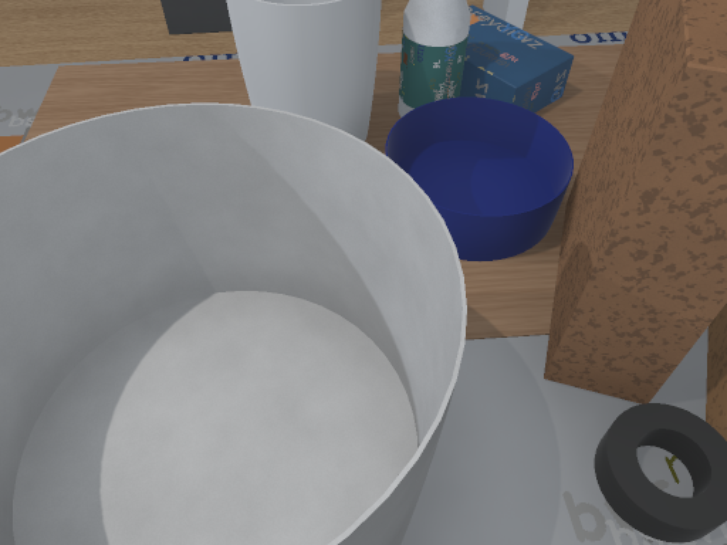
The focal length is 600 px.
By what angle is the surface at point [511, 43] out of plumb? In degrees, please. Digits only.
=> 90
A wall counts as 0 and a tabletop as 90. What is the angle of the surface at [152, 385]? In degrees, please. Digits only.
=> 90
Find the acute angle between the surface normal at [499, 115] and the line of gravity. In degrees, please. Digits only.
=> 88
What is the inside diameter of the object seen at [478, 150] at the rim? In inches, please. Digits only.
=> 4.5
